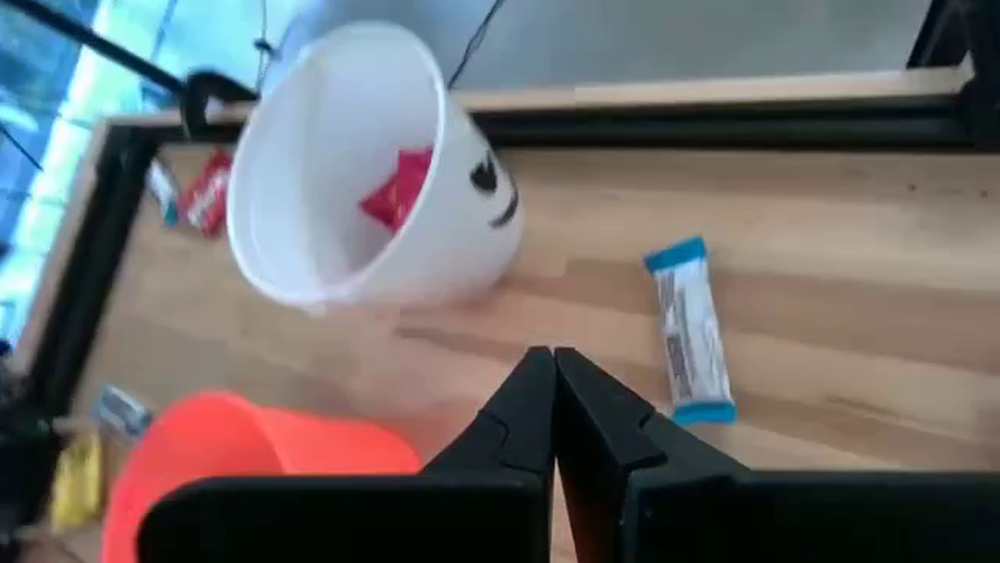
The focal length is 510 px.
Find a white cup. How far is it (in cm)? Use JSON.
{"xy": [367, 174], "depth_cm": 34.5}
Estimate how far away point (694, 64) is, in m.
1.209
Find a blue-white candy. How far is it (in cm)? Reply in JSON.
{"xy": [688, 330], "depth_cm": 25.0}
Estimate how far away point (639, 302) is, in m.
0.279
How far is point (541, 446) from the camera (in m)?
0.065
